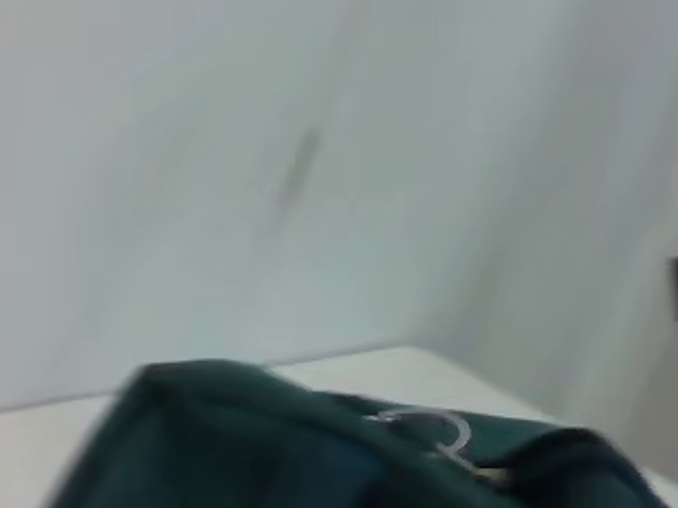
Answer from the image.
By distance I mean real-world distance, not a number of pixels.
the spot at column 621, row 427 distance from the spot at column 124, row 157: 108.8 centimeters
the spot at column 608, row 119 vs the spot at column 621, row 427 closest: the spot at column 608, row 119
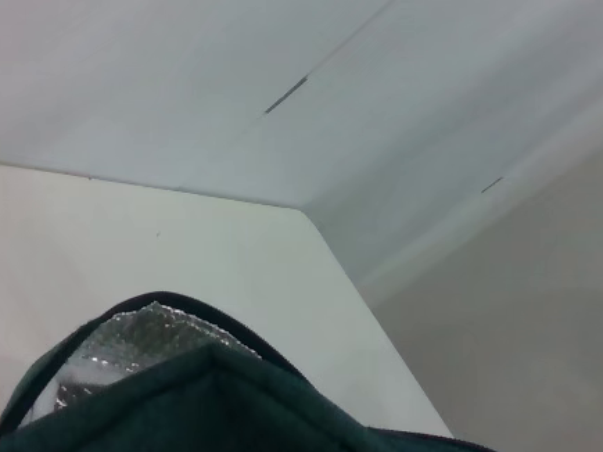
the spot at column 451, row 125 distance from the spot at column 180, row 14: 53.0 centimeters
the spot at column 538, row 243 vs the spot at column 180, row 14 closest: the spot at column 180, row 14
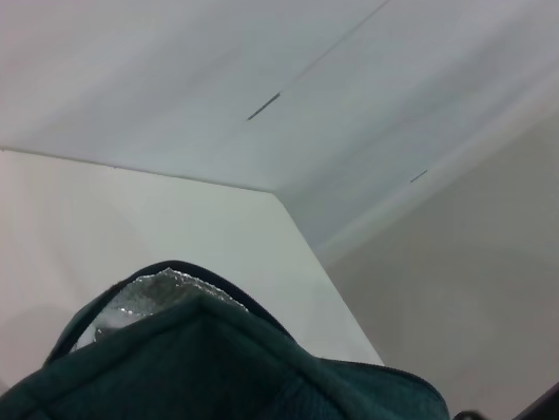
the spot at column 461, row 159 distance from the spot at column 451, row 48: 67.1 centimeters
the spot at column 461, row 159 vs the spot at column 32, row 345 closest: the spot at column 32, row 345
